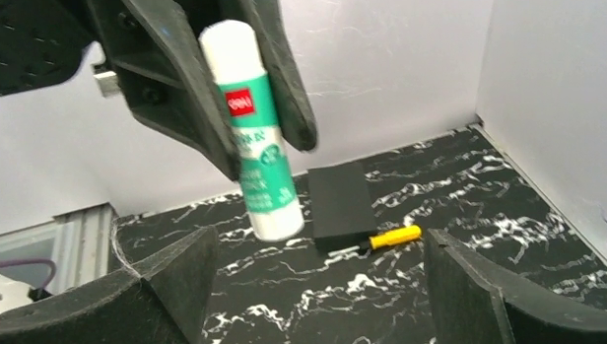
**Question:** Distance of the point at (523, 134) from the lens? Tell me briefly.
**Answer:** Somewhere near 74.4 cm.

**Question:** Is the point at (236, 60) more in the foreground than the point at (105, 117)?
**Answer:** Yes.

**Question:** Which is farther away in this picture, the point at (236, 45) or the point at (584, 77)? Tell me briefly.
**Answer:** It would be the point at (584, 77).

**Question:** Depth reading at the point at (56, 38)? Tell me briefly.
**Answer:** Roughly 24.4 cm from the viewpoint.

